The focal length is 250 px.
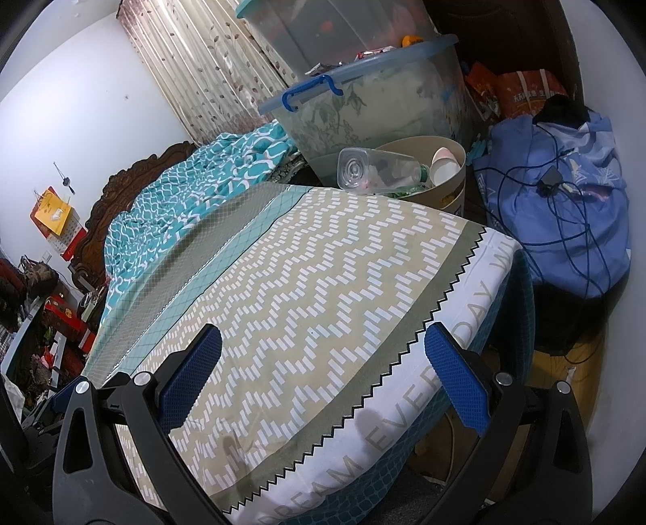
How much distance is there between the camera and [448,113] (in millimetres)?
454

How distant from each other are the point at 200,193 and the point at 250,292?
3.041 feet

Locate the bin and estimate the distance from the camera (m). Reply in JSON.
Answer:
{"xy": [452, 197], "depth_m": 0.328}

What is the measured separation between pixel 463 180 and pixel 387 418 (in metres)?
0.342

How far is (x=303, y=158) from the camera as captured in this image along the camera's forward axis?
0.762 meters

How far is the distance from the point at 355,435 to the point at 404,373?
2.17 inches

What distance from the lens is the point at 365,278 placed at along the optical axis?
231 mm

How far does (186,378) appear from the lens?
0.075 meters

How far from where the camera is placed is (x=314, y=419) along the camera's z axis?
156 mm

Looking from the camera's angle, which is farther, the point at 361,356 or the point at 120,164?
the point at 120,164

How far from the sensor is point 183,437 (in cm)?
18.2

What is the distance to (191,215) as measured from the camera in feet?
2.437

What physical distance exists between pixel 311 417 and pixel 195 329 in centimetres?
22.2

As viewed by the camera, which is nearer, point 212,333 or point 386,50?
point 212,333

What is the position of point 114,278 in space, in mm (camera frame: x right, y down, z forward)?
(-1189, 106, 1049)

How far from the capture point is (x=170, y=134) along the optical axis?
2.008 m

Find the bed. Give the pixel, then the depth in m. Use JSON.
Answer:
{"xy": [323, 262], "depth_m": 0.275}

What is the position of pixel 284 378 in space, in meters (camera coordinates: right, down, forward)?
(-0.032, 0.101, 0.194)

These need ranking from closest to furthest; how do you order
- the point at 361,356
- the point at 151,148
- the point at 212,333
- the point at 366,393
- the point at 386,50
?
the point at 212,333 → the point at 366,393 → the point at 361,356 → the point at 386,50 → the point at 151,148
